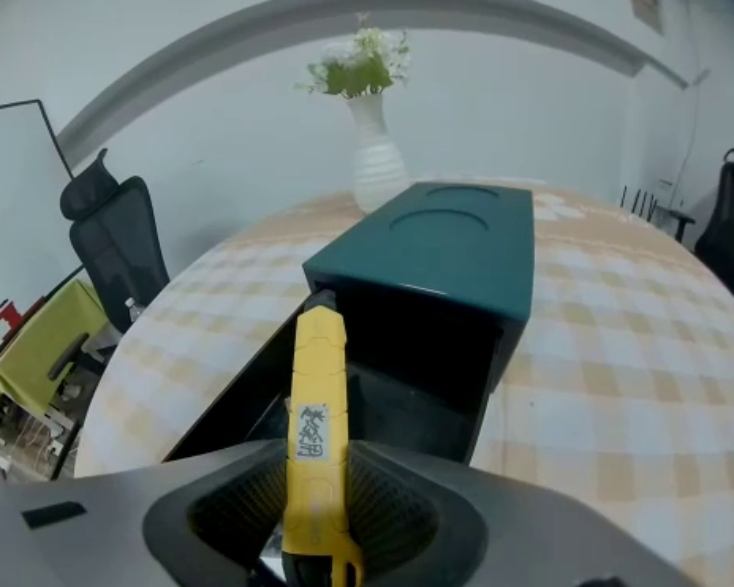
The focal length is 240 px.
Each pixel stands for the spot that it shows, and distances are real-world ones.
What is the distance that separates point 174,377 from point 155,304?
0.235 m

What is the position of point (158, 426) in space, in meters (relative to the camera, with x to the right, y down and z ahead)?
(-0.179, 0.113, 0.139)

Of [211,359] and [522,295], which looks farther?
[211,359]

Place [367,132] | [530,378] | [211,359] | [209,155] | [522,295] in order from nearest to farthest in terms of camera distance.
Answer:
[522,295]
[530,378]
[211,359]
[367,132]
[209,155]

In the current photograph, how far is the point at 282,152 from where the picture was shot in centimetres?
95.6

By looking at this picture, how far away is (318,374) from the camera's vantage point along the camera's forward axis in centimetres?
10.3

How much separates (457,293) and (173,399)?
0.820 ft

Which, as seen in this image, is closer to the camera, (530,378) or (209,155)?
(530,378)

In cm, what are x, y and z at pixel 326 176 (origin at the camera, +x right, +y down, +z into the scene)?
(-17.0, -54.2, 105.1)

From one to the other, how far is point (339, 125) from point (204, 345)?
1.064 m

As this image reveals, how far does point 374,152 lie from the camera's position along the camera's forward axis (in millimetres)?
368

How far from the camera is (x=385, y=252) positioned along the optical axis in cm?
17.6

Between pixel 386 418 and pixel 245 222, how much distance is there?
47.38 inches

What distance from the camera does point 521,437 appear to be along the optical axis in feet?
0.399

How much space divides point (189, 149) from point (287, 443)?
1305mm

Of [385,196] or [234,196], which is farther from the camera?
[234,196]

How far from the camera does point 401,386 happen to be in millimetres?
166

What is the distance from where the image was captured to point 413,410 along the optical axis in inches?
5.90

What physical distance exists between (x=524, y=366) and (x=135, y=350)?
0.438 meters

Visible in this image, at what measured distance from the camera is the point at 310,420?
9.1cm

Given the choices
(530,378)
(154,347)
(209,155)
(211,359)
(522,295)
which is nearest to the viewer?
(522,295)

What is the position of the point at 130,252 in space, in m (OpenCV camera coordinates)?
(-0.799, -0.175, 0.585)

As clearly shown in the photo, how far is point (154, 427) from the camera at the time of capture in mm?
137
